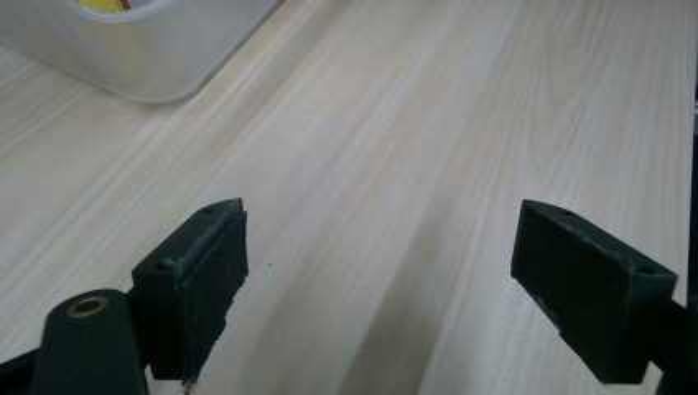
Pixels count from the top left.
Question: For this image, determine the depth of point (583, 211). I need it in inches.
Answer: Around 6.0in.

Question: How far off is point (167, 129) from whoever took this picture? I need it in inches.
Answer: The depth is 6.0in.

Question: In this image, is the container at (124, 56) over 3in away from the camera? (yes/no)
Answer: yes

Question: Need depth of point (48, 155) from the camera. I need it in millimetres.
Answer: Close to 142mm.

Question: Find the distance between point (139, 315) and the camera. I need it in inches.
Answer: Roughly 2.4in.

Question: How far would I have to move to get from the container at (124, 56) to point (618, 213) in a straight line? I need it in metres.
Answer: Roughly 0.208m in a straight line.

